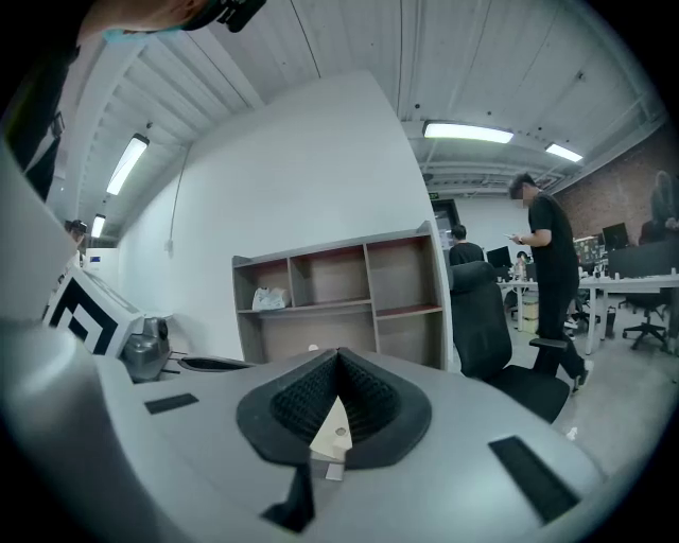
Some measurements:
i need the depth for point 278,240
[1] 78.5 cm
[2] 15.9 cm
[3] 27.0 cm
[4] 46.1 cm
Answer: [1] 78.5 cm
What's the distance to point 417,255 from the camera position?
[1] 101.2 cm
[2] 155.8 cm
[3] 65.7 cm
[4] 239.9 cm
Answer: [3] 65.7 cm
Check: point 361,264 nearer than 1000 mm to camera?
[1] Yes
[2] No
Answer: [1] Yes
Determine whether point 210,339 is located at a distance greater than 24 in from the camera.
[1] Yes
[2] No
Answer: [1] Yes
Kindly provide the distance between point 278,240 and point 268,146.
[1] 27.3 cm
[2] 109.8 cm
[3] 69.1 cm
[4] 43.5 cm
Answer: [3] 69.1 cm
